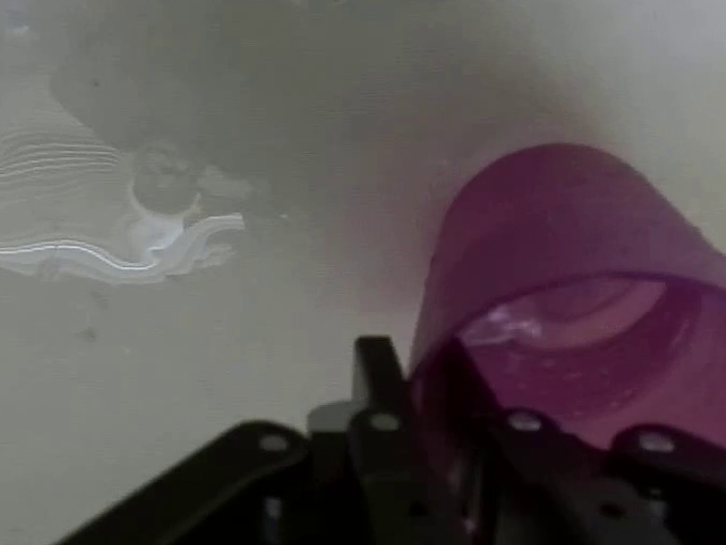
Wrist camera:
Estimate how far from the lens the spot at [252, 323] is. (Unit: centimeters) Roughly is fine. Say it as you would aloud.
Twenty-two centimetres
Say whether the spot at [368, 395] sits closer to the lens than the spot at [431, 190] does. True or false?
True
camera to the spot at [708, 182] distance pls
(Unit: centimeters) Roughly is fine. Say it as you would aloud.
Twenty-four centimetres
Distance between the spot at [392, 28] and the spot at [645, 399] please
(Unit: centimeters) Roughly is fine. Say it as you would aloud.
Eleven centimetres
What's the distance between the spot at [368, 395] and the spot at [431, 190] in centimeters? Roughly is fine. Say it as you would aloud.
Nine centimetres
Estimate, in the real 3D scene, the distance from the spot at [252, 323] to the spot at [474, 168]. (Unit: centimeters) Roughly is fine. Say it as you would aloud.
Seven centimetres
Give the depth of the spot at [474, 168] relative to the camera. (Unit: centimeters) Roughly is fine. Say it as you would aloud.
Twenty-two centimetres
